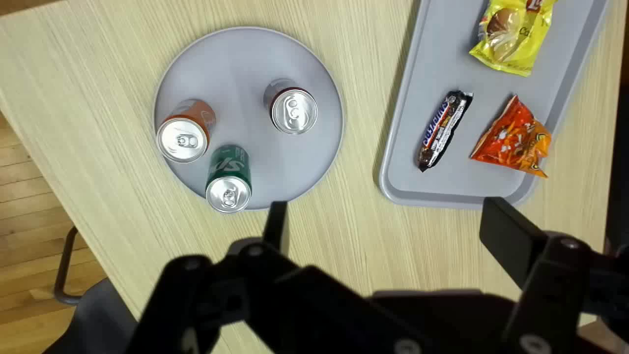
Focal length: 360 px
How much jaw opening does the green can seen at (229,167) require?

Roughly 5.0 centimetres.

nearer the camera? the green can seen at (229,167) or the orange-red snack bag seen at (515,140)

The green can.

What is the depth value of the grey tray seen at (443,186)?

Roughly 62.4 centimetres.

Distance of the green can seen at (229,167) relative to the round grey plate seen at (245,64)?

Roughly 14.6 centimetres.

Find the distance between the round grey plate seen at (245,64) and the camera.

Roughly 48.6 centimetres.

